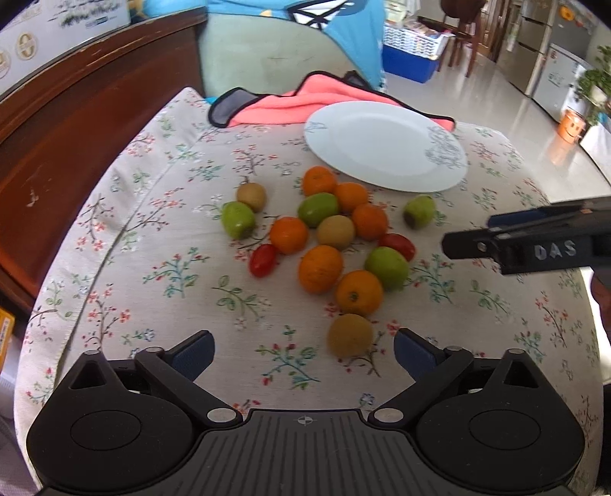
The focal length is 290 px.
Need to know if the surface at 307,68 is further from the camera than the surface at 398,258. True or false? true
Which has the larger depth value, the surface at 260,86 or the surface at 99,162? surface at 260,86
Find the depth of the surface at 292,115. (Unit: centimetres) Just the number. 35.4
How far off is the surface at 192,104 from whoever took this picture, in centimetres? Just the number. 35.6
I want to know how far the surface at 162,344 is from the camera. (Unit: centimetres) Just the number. 17.9
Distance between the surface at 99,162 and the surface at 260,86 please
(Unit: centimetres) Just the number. 32.0
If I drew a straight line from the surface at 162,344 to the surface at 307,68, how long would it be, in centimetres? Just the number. 45.4
